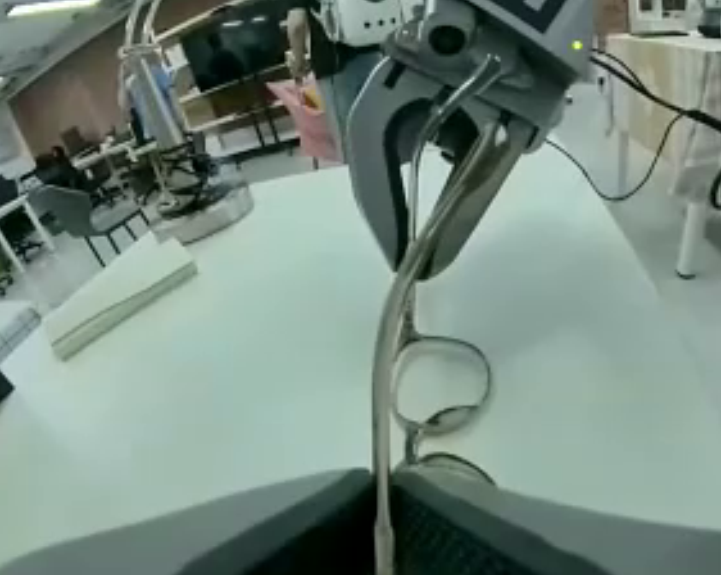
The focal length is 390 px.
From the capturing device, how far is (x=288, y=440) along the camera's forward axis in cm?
19.4

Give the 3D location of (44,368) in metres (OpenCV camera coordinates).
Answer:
(-0.304, 0.080, 0.312)

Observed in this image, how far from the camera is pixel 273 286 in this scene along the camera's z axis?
1.075 feet

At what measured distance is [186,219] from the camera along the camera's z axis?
473 mm

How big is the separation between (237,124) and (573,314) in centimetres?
492.6

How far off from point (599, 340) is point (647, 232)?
165.5 cm

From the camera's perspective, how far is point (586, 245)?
0.256 meters

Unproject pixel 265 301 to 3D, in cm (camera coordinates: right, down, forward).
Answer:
(-7.8, 1.2, 31.2)

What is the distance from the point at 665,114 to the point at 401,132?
56.39 inches

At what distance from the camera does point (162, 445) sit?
0.687 feet

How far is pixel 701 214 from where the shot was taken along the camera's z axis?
100.1 centimetres

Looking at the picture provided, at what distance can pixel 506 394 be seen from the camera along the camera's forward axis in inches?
7.10

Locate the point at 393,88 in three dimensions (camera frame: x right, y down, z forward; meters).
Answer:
(0.018, -0.107, 0.193)

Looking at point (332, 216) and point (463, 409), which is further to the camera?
point (332, 216)

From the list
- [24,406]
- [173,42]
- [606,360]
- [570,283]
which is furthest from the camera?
[173,42]

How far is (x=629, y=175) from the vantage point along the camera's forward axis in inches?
69.74

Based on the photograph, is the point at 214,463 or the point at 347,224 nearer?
the point at 214,463

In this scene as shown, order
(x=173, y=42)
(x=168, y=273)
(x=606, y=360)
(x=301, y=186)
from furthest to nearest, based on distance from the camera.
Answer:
(x=173, y=42)
(x=301, y=186)
(x=168, y=273)
(x=606, y=360)

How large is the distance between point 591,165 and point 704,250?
1048mm

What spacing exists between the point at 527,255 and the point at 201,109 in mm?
5039

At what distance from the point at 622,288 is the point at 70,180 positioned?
6.318 m

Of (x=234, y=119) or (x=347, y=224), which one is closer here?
(x=347, y=224)

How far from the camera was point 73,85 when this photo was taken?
14.677 ft
